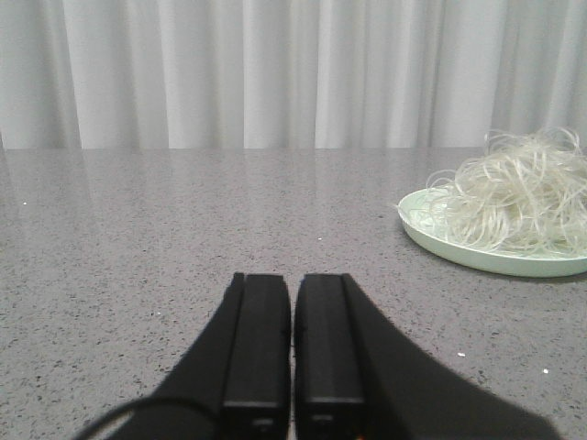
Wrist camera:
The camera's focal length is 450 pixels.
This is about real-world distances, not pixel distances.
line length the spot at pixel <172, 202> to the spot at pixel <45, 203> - 143mm
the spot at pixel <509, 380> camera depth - 241mm
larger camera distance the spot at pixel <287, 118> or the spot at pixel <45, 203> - the spot at pixel <287, 118>
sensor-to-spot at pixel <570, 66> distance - 751mm
